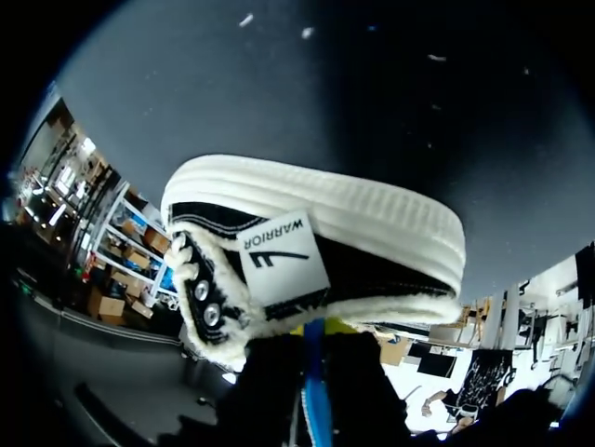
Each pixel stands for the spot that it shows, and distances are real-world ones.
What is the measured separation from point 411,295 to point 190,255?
0.13 metres

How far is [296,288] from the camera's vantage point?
0.260ft

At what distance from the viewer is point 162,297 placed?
260.6 centimetres

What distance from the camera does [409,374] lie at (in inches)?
87.83

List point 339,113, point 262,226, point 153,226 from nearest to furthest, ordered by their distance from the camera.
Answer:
1. point 339,113
2. point 262,226
3. point 153,226

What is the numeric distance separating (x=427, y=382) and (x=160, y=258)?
14.769 ft

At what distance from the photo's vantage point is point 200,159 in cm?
11.2

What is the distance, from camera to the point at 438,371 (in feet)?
6.18

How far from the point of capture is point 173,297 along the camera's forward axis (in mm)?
2812

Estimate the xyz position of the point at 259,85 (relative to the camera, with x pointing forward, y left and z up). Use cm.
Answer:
(6.0, 2.1, 6.3)

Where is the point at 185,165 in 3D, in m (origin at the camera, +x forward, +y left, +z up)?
(0.117, 0.094, 0.055)

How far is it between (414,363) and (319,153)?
3.30m

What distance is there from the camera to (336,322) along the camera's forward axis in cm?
8.7

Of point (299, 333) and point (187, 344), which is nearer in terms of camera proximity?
point (299, 333)

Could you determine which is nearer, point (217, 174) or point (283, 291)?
point (283, 291)

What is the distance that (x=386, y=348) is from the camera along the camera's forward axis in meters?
1.44

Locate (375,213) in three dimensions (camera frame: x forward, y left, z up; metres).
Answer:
(0.079, -0.027, 0.010)

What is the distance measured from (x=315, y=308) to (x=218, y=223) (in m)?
0.07

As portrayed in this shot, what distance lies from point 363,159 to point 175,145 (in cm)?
14.4

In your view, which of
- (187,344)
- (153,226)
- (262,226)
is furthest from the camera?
(187,344)

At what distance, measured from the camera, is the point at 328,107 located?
0.06m

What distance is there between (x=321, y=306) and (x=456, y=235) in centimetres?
7.1

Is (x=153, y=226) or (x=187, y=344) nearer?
(x=153, y=226)
